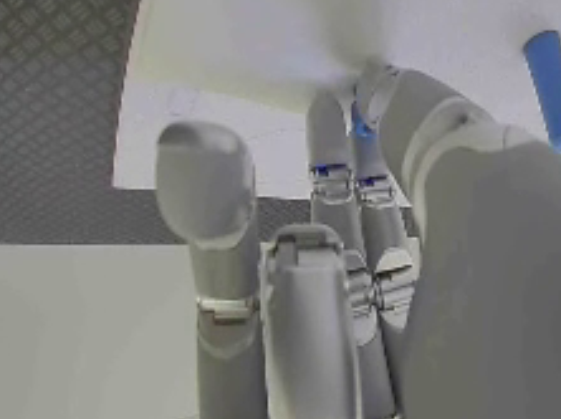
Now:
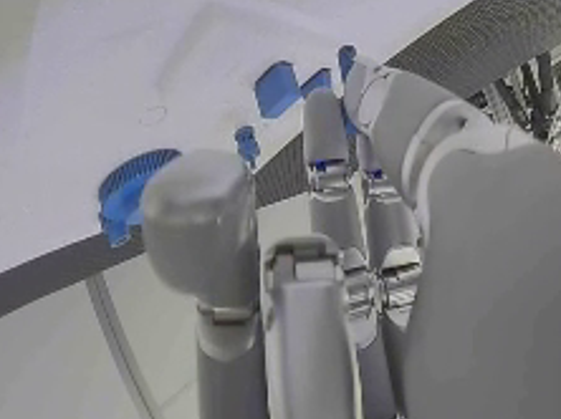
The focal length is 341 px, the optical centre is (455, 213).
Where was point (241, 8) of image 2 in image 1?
out of view
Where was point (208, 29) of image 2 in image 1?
out of view
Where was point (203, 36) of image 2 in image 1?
out of view
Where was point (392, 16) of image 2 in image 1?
out of view
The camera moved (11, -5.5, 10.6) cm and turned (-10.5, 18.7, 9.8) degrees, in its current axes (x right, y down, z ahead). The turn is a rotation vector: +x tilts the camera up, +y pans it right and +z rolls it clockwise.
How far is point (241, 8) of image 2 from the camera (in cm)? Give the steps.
Same point in image 1: out of view, so can't triangulate
Depth by eye: about 11.4 cm
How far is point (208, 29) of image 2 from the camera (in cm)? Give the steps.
Same point in image 1: out of view, so can't triangulate
Depth by eye: about 11.1 cm
